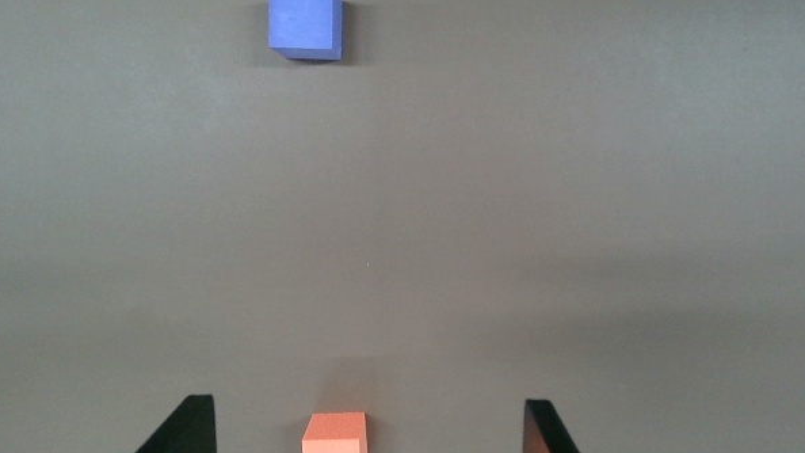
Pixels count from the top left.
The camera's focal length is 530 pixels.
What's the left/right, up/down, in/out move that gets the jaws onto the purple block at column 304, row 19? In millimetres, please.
81 mm left / 202 mm up / 338 mm forward
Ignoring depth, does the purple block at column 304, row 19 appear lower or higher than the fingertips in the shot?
higher
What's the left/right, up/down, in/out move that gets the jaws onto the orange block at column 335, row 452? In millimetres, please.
62 mm left / 225 mm down / 353 mm forward
